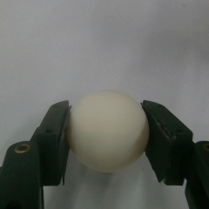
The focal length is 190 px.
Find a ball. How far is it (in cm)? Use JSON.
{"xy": [107, 130], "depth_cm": 6.9}
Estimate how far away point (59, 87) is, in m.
0.143
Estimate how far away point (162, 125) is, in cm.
7.2
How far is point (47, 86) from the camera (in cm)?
14.2
